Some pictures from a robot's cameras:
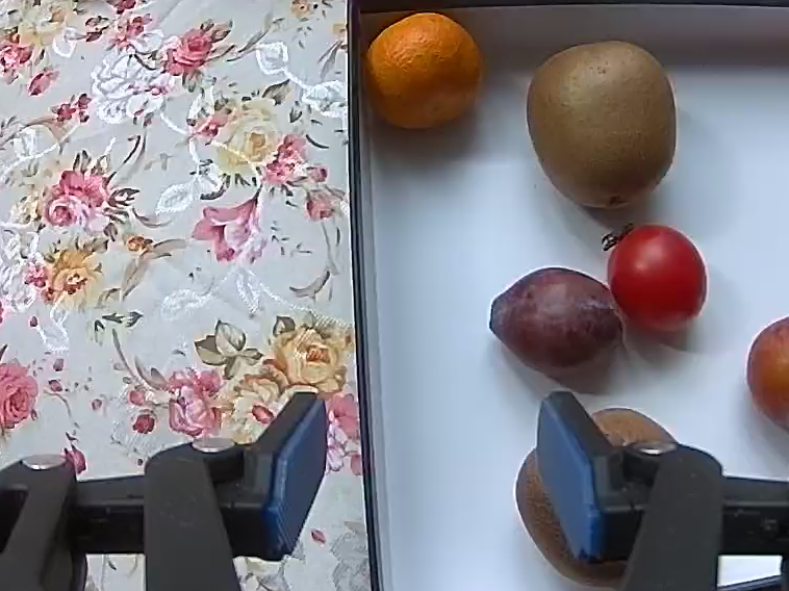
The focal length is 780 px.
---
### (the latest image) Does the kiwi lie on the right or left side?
Right.

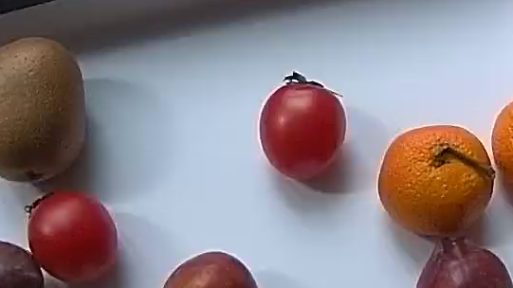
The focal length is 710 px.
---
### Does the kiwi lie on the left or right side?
Left.

